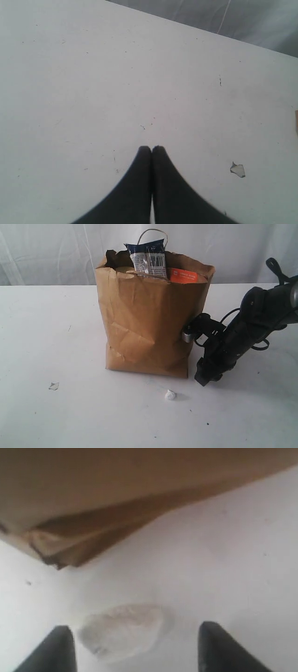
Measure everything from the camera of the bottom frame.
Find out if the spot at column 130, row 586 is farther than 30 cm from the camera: no
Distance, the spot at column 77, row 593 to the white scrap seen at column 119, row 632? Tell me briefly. Best guess: 2 cm.
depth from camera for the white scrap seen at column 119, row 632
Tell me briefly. 14 cm or so.
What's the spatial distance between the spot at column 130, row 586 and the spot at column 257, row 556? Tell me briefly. Around 5 cm, point to point.
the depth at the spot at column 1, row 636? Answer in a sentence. That's 14 cm.
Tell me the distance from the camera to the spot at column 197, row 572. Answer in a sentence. It's 14 cm away.
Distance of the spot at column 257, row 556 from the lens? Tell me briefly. Looks like 14 cm.
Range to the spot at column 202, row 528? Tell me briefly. 14 cm from the camera.
